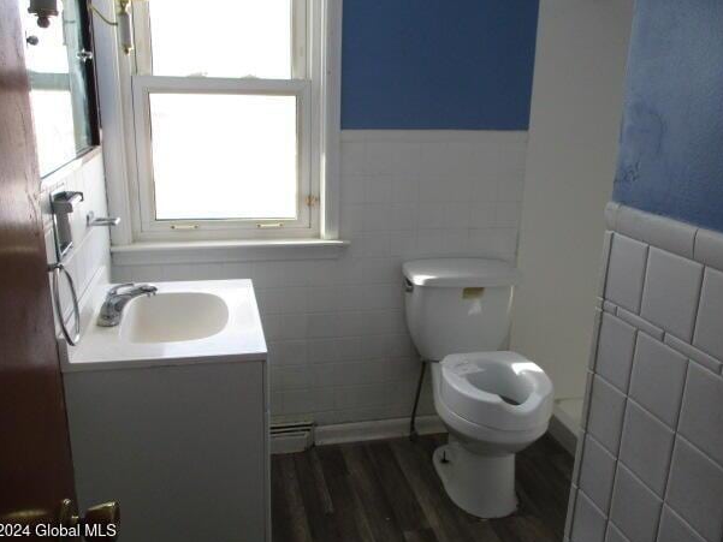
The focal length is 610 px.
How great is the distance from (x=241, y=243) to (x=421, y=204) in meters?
0.71

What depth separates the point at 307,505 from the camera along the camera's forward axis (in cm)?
217

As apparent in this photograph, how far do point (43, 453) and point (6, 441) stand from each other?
0.13 m

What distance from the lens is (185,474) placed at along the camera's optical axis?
5.01 feet

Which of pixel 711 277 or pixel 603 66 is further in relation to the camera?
pixel 603 66

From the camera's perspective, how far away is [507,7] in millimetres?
2239

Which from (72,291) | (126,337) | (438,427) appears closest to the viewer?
(72,291)

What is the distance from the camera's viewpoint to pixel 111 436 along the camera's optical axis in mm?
1463

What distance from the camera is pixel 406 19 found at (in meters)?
2.18

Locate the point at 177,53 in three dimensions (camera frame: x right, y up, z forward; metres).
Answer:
(-0.65, 0.77, 2.15)

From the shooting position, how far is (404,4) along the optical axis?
2.16 m

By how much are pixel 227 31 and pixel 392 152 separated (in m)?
0.73

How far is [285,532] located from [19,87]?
1.71m

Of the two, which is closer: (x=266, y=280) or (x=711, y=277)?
(x=711, y=277)

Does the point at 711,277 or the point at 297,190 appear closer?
the point at 711,277

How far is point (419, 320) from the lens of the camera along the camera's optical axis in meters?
2.31

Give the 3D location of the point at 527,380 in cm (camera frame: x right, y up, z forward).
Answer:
(57, -38, 211)

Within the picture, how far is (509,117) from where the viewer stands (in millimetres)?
2354

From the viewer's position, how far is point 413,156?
7.60 feet

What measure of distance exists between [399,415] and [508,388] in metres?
0.57

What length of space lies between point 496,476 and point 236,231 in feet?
4.28

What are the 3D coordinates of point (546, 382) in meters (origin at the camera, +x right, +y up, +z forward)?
(0.62, -0.37, 2.04)

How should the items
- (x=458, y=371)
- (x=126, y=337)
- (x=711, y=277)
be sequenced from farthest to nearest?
(x=458, y=371)
(x=126, y=337)
(x=711, y=277)
